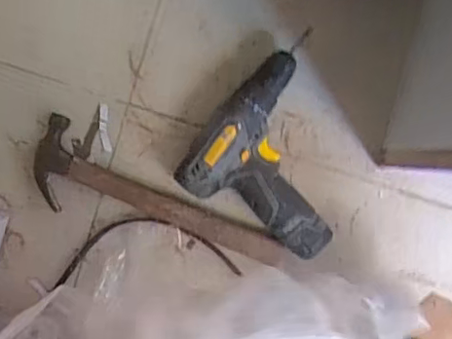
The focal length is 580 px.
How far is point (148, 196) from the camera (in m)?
0.654
